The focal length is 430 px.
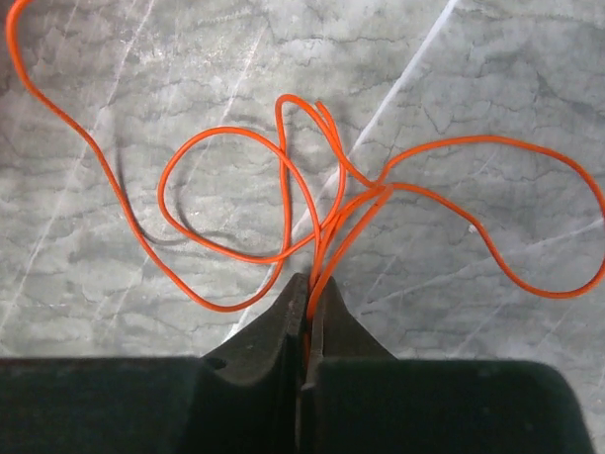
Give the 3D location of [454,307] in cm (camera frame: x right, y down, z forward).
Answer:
(5.4, 2.9, 15.0)

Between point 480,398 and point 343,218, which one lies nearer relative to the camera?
point 480,398

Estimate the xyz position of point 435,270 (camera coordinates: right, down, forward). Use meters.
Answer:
(0.046, 0.015, 0.147)

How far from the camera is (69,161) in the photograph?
149 mm

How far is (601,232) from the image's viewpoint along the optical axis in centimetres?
13.6

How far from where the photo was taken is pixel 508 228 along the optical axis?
13.9cm

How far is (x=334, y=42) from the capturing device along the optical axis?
128 mm

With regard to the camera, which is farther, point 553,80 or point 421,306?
point 421,306

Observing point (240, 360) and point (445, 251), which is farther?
point (445, 251)

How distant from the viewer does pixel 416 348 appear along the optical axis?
157 millimetres

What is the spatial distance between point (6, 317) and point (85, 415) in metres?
0.174

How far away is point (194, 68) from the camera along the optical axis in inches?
5.32

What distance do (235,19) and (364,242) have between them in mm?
81

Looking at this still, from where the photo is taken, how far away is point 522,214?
137 mm

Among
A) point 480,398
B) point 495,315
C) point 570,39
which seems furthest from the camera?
point 495,315

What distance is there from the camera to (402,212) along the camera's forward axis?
0.464 ft

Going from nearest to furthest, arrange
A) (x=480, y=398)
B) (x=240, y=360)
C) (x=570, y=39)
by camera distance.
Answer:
(x=480, y=398)
(x=240, y=360)
(x=570, y=39)

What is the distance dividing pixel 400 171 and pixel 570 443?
4.52 inches

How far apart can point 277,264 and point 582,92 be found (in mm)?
111

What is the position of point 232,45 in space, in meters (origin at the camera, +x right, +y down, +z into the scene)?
(-0.021, -0.055, 0.132)

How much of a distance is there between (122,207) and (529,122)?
13.7cm

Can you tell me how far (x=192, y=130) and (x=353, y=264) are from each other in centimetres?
7.0

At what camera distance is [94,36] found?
136mm
